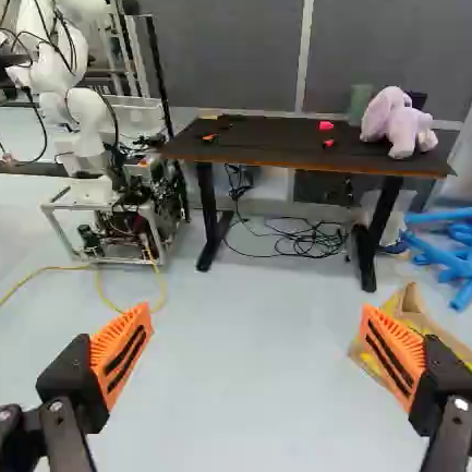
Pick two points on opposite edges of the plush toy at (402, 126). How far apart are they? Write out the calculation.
True size ≈ 30.2 cm
Endpoints: (367, 107), (436, 145)
Apparent size = √((436 - 367)² + (145 - 107)²) = 79 px
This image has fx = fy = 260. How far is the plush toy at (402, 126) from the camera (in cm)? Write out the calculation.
Depth = focal length × true size / apparent size = 260 × 30.2 / 79 = 99.4 cm
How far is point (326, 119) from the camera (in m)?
1.44
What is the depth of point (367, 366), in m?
1.03
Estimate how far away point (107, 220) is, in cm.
141.4
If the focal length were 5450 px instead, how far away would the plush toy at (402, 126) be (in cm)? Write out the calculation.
Depth = focal length × true size / apparent size = 5450 × 30.2 / 79 = 2083.4 cm
